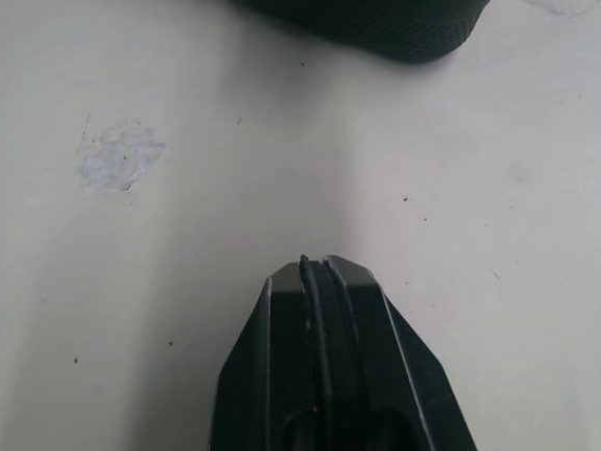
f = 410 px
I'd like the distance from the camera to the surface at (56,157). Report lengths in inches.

about 4.2 inches

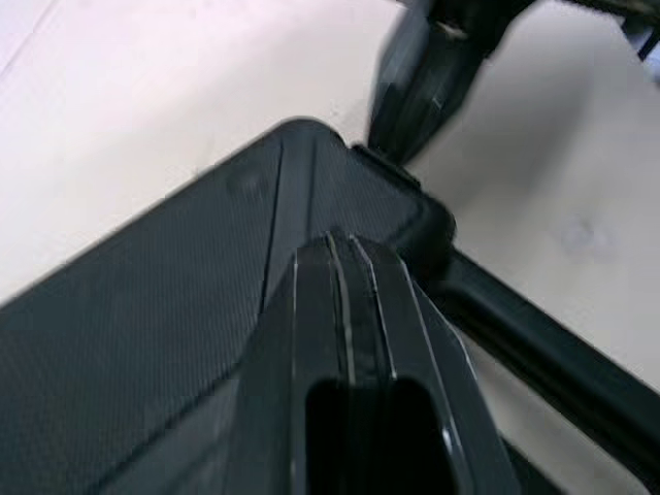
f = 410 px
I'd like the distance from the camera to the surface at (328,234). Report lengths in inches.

about 3.3 inches

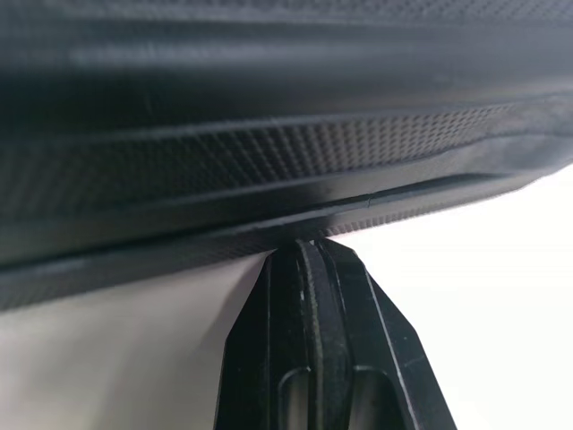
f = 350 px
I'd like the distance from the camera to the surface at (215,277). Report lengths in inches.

about 3.4 inches

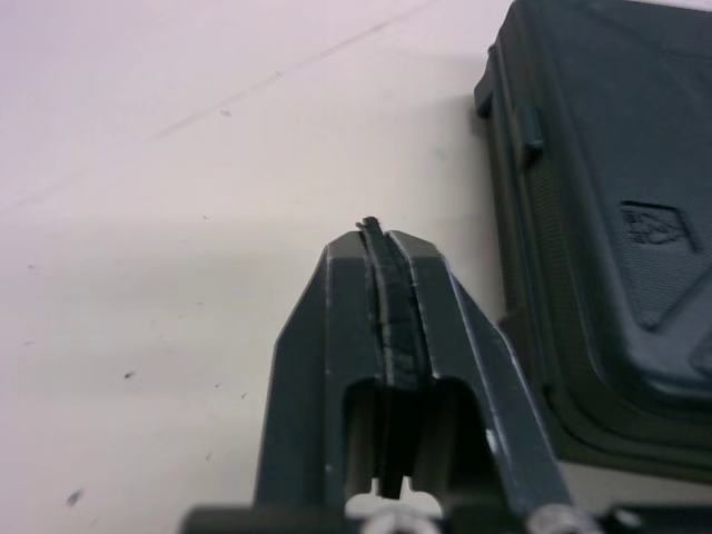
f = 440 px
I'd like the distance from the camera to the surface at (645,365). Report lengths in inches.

about 3.8 inches

